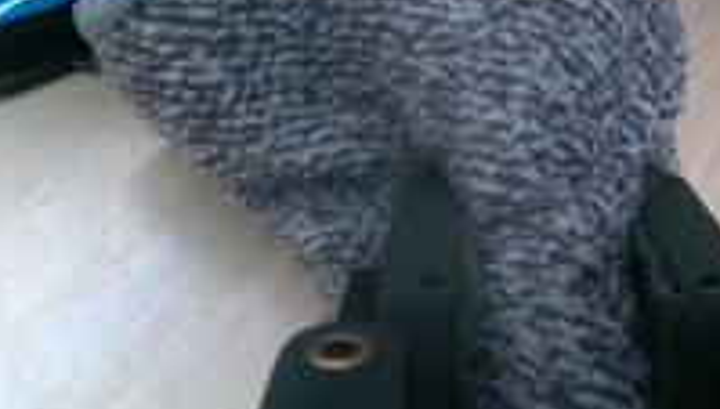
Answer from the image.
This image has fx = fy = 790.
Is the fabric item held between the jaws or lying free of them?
Held between the jaws
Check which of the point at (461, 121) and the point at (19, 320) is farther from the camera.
the point at (19, 320)
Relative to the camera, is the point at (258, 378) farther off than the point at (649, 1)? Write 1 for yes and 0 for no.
1
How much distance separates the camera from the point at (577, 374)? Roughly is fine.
7 cm
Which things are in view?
A mottled grey fabric item, black gripper jaws, a pale wood-look surface and part of a blue and black object.
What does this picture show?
A close-up from a gripper's camera shows its black jaws around a fuzzy, mottled grey fabric item above a pale wood-look surface.
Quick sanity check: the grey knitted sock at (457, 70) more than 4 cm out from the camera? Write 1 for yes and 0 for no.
1
